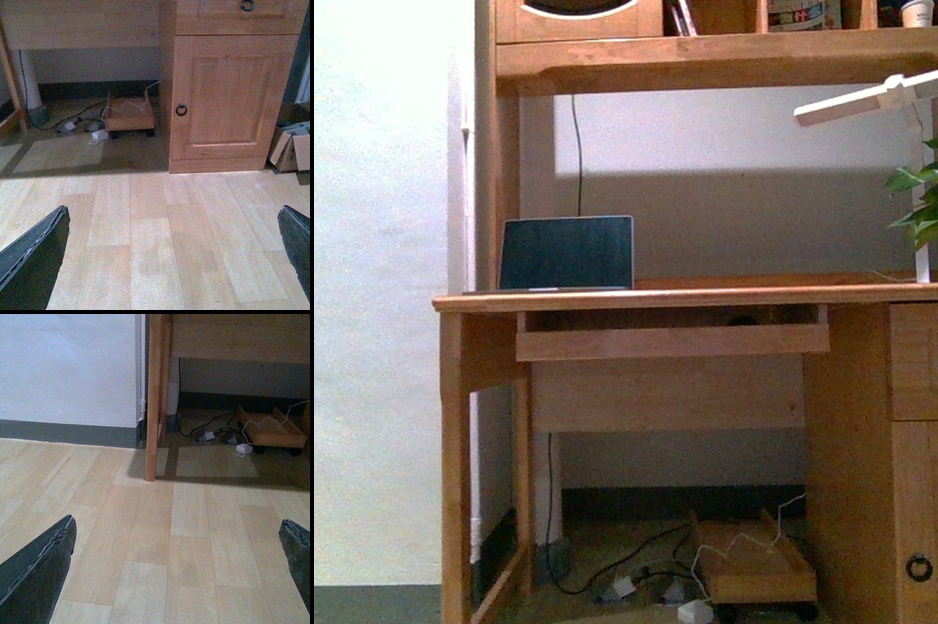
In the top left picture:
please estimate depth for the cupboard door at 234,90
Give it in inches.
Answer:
~36.8 inches
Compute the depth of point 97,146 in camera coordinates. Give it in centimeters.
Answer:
~127.5 centimeters
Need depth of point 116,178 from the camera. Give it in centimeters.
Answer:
~105.1 centimeters
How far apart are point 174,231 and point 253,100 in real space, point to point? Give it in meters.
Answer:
~0.562 meters
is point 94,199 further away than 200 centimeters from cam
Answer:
nope
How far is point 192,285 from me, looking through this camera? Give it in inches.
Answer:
~25.7 inches
